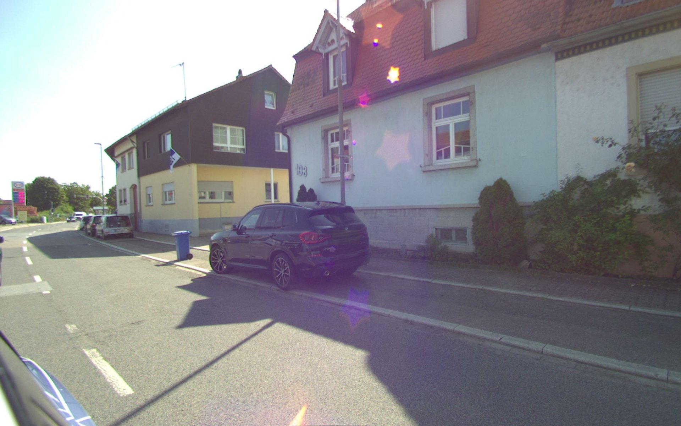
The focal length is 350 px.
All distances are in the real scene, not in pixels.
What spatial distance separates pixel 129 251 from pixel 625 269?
54.8 ft

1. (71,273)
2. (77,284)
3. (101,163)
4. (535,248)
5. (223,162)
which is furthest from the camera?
(101,163)

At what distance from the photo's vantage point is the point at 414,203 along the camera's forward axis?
9900 millimetres

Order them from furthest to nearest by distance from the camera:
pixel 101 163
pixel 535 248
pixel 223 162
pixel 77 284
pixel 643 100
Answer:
pixel 101 163
pixel 223 162
pixel 77 284
pixel 535 248
pixel 643 100

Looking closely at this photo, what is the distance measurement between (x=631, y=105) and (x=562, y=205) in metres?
2.08

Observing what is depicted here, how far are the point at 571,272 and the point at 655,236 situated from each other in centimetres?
142

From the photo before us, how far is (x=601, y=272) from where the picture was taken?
6546 millimetres

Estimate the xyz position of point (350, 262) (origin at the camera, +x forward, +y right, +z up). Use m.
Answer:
(6.72, 0.29, -0.94)

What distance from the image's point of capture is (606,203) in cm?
680

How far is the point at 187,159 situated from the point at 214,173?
241 cm

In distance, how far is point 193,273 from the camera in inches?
372

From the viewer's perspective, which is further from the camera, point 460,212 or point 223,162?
point 223,162

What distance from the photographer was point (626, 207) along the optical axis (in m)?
6.66

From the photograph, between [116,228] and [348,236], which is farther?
[116,228]

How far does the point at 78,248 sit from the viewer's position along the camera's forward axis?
58.4 feet

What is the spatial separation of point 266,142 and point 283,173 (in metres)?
2.70

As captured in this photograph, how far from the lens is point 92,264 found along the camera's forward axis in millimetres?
11683

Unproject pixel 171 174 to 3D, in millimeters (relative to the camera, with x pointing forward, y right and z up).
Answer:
(22431, -10404, 2267)

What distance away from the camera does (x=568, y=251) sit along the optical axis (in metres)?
7.20

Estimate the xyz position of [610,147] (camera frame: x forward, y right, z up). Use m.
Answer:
(6.80, 5.29, 1.20)

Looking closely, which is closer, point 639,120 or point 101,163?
point 639,120

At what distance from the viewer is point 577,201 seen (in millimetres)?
7218

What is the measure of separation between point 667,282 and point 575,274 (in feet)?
4.02
